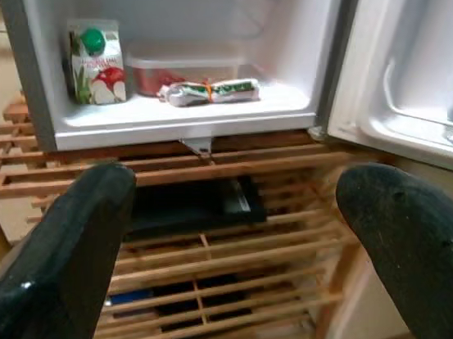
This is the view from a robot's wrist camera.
In the actual world, the juice carton is how far from the wrapped green packet? I need it in centimeters.
Answer:
Roughly 16 cm.
Determine the physical width of the juice carton. I need it in centimeters.
Answer:
Roughly 7 cm.
